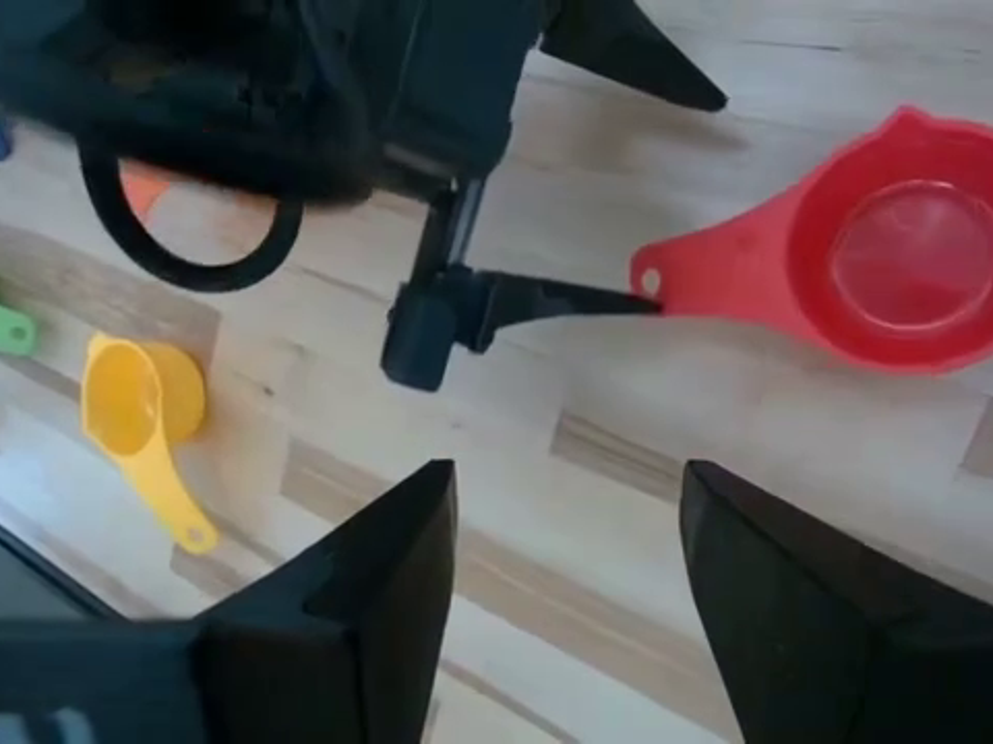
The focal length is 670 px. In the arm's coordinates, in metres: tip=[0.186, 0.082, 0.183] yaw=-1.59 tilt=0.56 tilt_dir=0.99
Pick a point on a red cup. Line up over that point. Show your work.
Red cup: at (907, 259)
Going straight down, the gripper lands at: (754, 394)
Offset right in the picture ≈ 0.053 m
Offset up in the picture ≈ 0.052 m
Picture right, in the arm's axes = (cos(yaw), sin(yaw)) = (cos(-1.59), sin(-1.59)) = (-0.019, -1.000)
Picture up, in the arm's axes = (-sin(yaw), cos(yaw)) = (1.000, -0.019)
Move = offset right * picture right + offset up * picture up = 0.053 * (-0.019, -1.000) + 0.052 * (1.000, -0.019) = (0.051, -0.054) m
Goal = tip + move = (0.186, 0.082) + (0.051, -0.054) = (0.237, 0.028) m
Length of the move = sqrt(0.051^2 + (-0.054)^2) = 0.074 m
Lined up already (within 0.02 m)? 0.074 >= 0.02, so no
